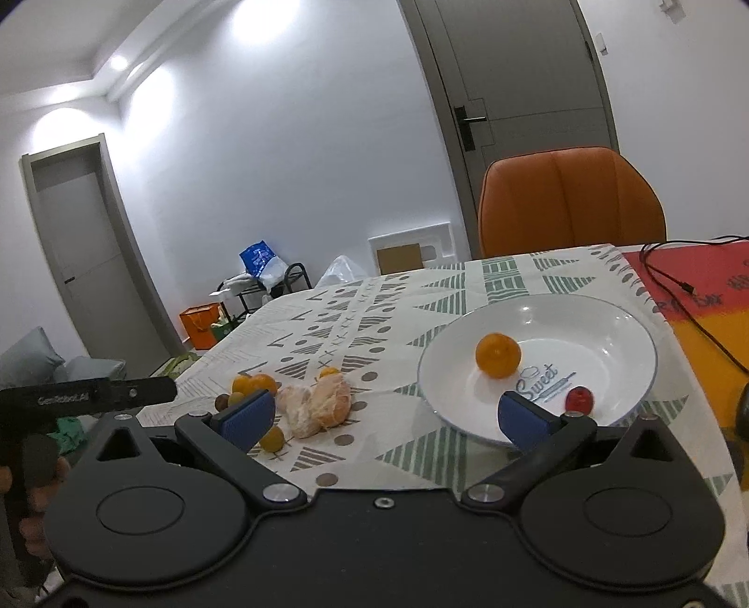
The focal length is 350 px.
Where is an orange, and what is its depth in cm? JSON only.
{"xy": [497, 353], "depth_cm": 28.5}
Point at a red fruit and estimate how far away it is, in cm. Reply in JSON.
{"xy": [578, 400], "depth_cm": 22.4}
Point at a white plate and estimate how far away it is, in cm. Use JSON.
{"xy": [576, 340], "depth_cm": 30.1}
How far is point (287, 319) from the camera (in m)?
0.595
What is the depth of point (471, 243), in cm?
177.1
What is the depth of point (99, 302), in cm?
199.2
